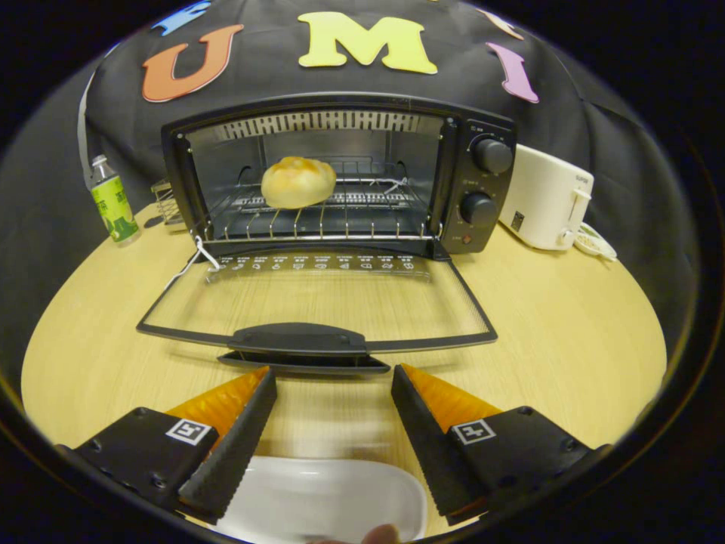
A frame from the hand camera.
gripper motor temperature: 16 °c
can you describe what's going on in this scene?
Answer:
a gripper with two orange and black fingers is facing a black toaster oven with its door open and a bread roll inside. there's a bottle with a green label on the left, a white appliance on the right, and a white dish in front. colorful letters hang on a dark cloth backdrop behind it all.
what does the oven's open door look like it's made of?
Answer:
it looks like a clear glass panel with a black frame and handle.
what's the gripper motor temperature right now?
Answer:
16 °c
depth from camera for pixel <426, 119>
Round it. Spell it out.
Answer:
Sixteen centimetres
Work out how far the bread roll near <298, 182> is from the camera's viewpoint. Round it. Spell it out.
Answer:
Twenty centimetres
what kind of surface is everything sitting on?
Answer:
it's all on a light wood-look table with a rounded edge.
